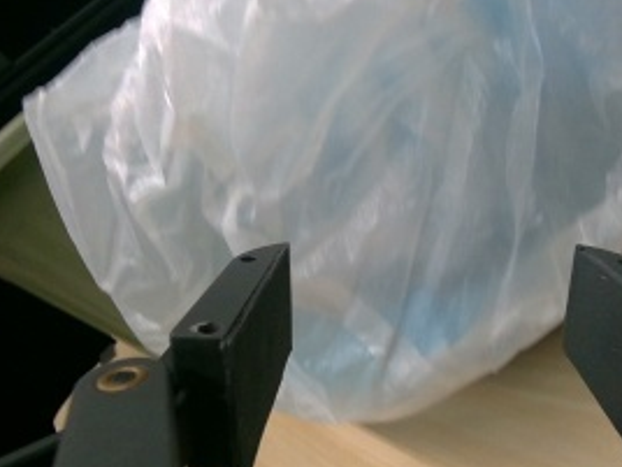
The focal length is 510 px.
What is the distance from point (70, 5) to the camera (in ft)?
3.641

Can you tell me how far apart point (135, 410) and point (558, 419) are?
0.169 meters

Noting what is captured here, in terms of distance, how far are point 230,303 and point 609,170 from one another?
13.8 cm

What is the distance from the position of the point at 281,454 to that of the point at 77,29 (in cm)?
108.7

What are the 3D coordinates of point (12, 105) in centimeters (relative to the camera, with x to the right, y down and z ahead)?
(-56.6, -24.5, 105.5)

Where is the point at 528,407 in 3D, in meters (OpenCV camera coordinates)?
(0.086, 0.069, 0.190)

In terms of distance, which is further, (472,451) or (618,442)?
(472,451)

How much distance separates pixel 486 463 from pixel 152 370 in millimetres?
163

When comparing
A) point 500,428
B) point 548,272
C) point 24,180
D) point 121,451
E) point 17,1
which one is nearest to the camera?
point 121,451

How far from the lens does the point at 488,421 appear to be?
199 mm

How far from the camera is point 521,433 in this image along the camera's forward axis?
0.185 metres

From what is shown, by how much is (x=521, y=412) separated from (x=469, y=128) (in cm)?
11.4

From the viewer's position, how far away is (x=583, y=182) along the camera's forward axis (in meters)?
0.156

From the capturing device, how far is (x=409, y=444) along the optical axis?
0.221 metres

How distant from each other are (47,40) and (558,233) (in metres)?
1.165

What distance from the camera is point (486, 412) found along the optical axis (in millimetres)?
203

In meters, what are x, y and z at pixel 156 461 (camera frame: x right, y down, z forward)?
(-0.015, 0.023, 0.053)

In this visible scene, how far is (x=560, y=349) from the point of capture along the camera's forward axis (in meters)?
0.197

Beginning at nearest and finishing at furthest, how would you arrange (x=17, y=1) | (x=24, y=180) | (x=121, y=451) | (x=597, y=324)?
(x=121, y=451), (x=597, y=324), (x=24, y=180), (x=17, y=1)

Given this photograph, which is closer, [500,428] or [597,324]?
[597,324]

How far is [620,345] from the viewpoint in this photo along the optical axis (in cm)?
7.6

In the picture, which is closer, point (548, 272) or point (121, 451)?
point (121, 451)

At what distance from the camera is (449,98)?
6.34 inches
